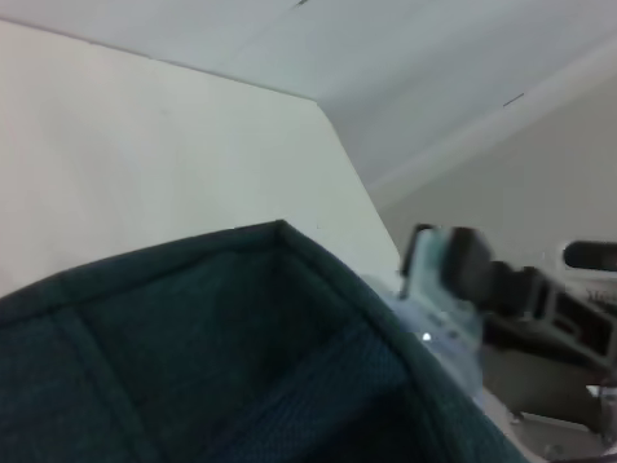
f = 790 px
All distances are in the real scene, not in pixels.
<question>Checking: how far is point 278,67 from point 494,226?</question>
<answer>About 816 millimeters</answer>
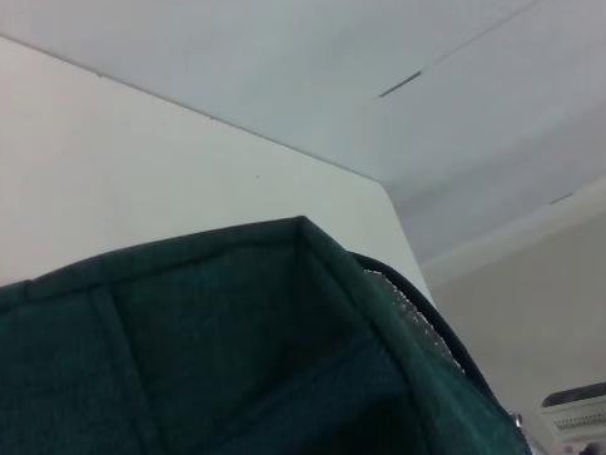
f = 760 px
<question>Checking: how far is point 229,58 from point 359,95?</question>
<answer>About 165 millimeters</answer>
